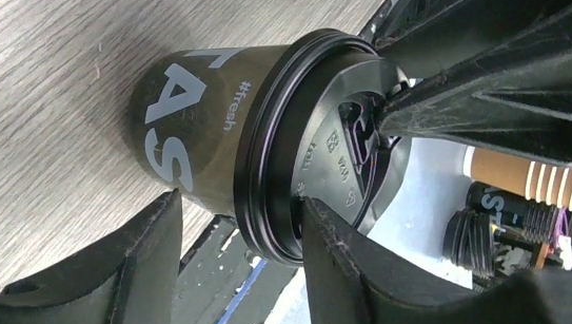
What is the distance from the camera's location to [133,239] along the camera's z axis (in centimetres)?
9.9

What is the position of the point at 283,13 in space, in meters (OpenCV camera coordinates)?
(-0.002, -0.094, 0.286)

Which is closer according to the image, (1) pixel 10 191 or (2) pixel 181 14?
(1) pixel 10 191

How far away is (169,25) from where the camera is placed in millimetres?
215

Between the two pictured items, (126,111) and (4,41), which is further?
(126,111)

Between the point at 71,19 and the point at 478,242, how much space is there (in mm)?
688

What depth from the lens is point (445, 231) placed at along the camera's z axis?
28.48 inches

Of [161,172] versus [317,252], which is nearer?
[317,252]

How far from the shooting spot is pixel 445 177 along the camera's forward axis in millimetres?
661

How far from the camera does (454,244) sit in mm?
721

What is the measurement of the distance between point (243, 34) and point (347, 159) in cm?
12.7

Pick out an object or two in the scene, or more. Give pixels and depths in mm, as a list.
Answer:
- cup (185,139): 168 mm

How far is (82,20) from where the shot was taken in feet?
0.584

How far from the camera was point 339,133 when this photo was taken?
0.527ft

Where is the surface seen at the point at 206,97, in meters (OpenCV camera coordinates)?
(-0.029, -0.024, 0.164)

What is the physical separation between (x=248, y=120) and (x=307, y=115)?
1.9cm

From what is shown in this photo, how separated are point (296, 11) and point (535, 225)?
600 millimetres

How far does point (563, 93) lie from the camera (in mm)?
170
